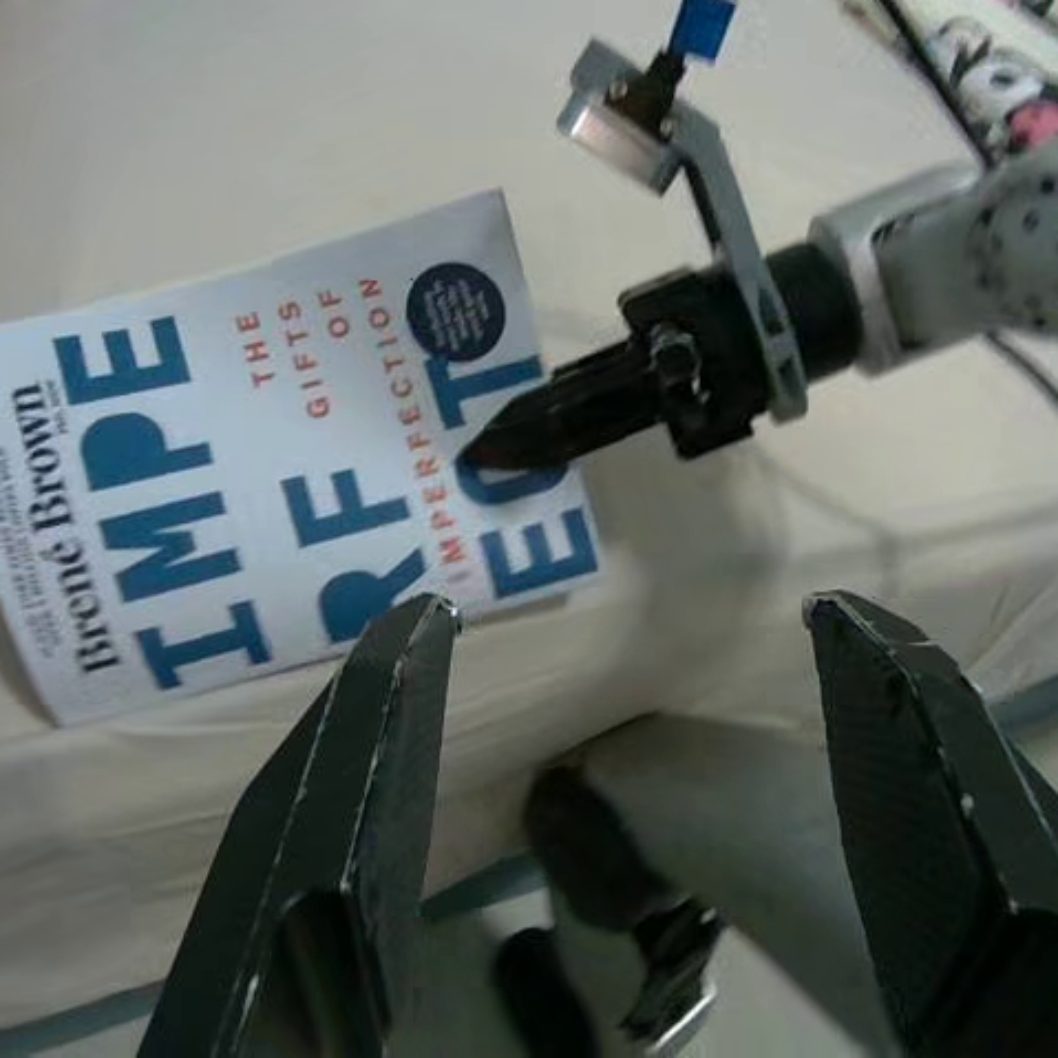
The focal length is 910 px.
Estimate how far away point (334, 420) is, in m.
0.306
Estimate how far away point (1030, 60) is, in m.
0.807
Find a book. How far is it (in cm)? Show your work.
Pixel: (213, 473)
Opposite edges: (220, 276), (319, 656)
Apparent size = sqrt((319 - 220)^2 + (656 - 276)^2) = 393 px
Actual size: about 13.2 cm
Depth = focal length * actual size / apparent size = 910 * 13.2 / 393 = 30.6 cm
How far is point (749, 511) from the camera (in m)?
0.372
